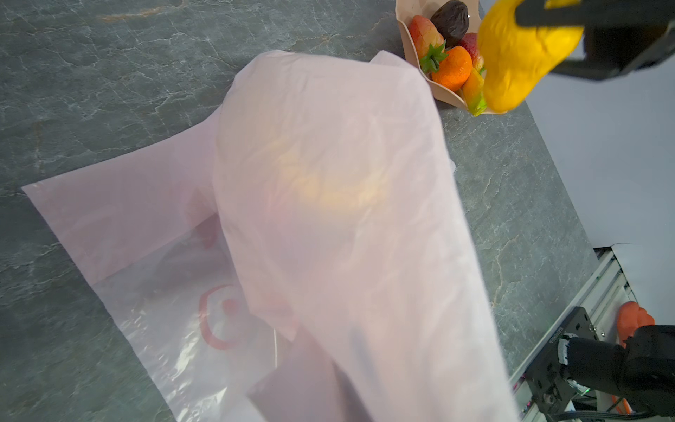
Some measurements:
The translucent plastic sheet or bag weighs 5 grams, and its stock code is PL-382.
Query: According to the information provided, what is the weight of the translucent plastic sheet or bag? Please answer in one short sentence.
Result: The translucent plastic sheet or bag weighs 5 grams.
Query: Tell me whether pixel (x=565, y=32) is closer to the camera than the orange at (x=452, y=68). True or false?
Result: true
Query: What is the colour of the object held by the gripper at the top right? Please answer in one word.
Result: Yellow
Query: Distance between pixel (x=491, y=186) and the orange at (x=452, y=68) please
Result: About 19.2 cm, straight-line.
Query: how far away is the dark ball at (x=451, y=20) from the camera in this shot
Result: Depth: 37.2 cm.
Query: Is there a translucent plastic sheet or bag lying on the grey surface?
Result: Yes, there is.
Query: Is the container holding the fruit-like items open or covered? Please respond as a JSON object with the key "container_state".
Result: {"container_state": "open"}
